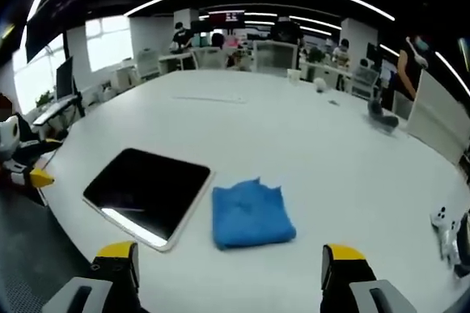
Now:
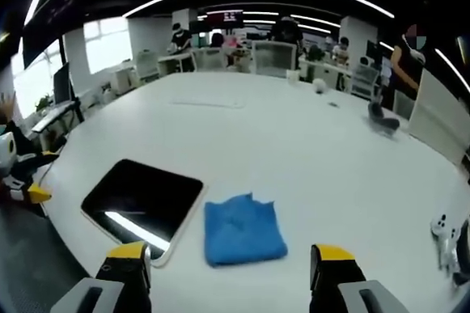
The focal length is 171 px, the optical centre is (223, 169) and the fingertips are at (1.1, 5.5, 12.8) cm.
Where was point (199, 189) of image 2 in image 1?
[206, 175]
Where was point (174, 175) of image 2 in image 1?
[180, 163]
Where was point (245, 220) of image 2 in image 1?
[254, 204]
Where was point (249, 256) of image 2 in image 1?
[258, 239]
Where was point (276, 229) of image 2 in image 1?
[284, 212]
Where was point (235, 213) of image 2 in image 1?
[243, 198]
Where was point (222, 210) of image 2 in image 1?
[229, 194]
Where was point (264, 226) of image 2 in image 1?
[272, 210]
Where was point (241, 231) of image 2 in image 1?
[249, 215]
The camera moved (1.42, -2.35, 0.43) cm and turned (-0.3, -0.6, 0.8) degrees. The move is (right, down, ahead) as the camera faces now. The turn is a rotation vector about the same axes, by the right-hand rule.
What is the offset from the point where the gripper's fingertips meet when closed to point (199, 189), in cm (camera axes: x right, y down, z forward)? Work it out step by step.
Match in image 1: (206, 175)
Lens distortion: small
Corrected for the turn = (206, 175) rotated by (0.3, 0.6, -0.8) degrees = (208, 174)
Shift in y = 174 - 189 = -15 px
Pixels from centre = 174 - 169 = 5 px
Depth = (focal length · move down - pixels from centre · move ahead) / shift = (171 · (-2.35) - 5 · 0.43) / (-15) = (-401.85 - 2.15) / (-15) = -404 / (-15) = 26.9 cm
Right of the camera ≈ -3.8 cm
Down from the camera ≈ 3.3 cm
Offset = (right, down, depth) - fingertips = (-3.8, 3.3, 26.9) - (1.1, 5.5, 12.8) = (-4.9, -2.2, 14.1) cm
Is that point where the fingertips would close? no
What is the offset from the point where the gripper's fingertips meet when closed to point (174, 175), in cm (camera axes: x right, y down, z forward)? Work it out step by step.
Match in image 1: (180, 163)
Lens distortion: too large to triangulate
Estimated depth ≈ 30.5 cm
Right of the camera ≈ -9.0 cm
Down from the camera ≈ 1.2 cm
Offset = (right, down, depth) - fingertips = (-9.0, 1.2, 30.5) - (1.1, 5.5, 12.8) = (-10.1, -4.3, 17.7) cm
Is that point where the fingertips would close? no
